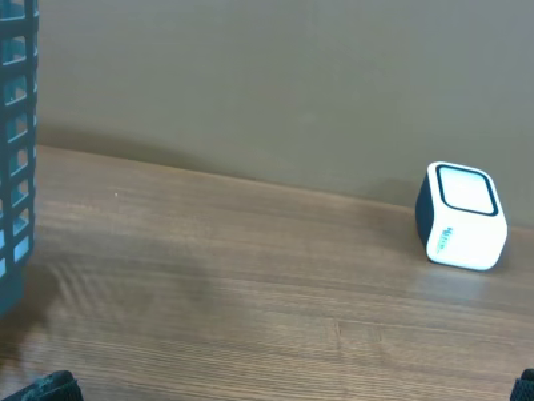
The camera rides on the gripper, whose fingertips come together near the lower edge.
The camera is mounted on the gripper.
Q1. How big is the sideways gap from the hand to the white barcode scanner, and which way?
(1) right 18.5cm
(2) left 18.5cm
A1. (1) right 18.5cm

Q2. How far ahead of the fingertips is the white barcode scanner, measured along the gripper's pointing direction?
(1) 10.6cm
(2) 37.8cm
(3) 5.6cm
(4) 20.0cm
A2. (2) 37.8cm

